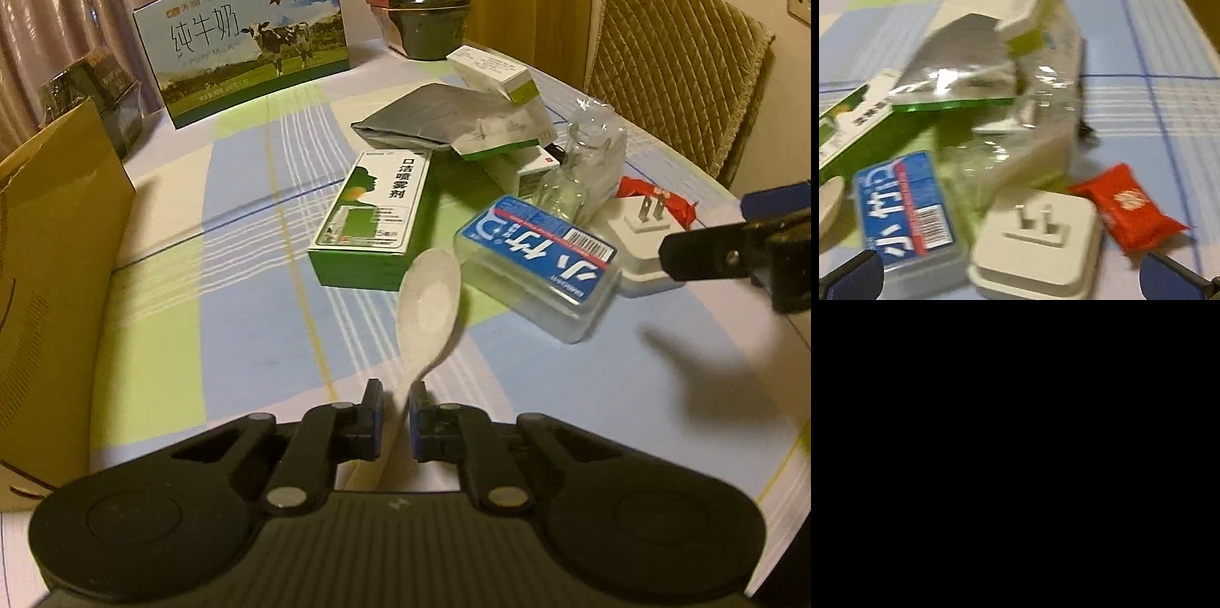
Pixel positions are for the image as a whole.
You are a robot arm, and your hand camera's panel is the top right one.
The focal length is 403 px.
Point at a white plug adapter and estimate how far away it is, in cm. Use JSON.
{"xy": [1037, 252], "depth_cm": 19.6}
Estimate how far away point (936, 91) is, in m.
0.256
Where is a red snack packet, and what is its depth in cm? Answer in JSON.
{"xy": [1128, 214], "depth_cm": 21.4}
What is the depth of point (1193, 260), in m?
0.213
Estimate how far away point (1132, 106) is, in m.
0.312
